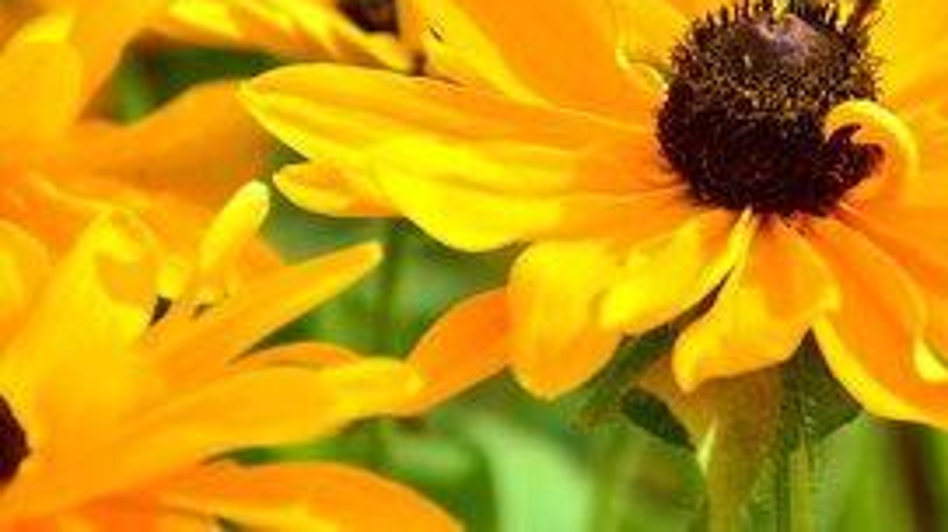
What is the depth value of the yellow flower at 771,141?
Options: 1162 millimetres | 418 millimetres | 1937 millimetres | 697 millimetres
Answer: 418 millimetres
Distance from the yellow flower at 771,141 to the spot at 757,152 (millimetres)?
Answer: 2 millimetres
Check whether the distance from the camera to the yellow petal at 400,113 is below 610 millimetres.
Options: Yes | No
Answer: Yes
